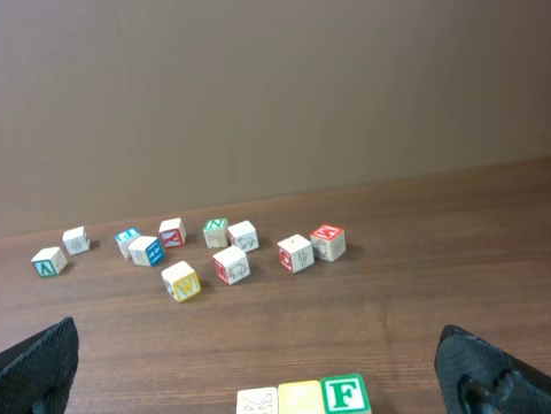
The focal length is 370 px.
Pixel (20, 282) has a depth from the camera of 20.3 inches.
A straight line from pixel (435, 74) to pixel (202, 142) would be 14.4 inches long.
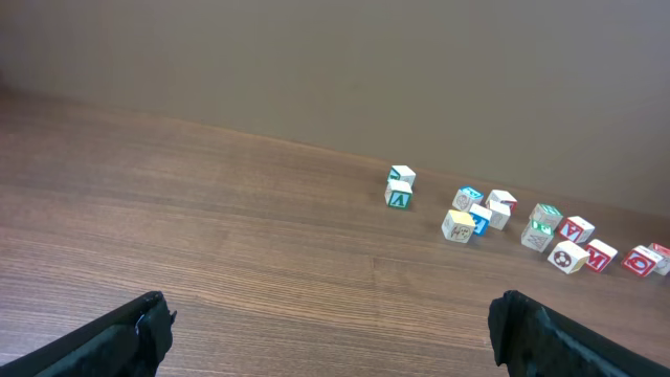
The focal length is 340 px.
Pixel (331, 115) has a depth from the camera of 23.7 inches.
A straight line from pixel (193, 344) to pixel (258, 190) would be 9.3 inches long.
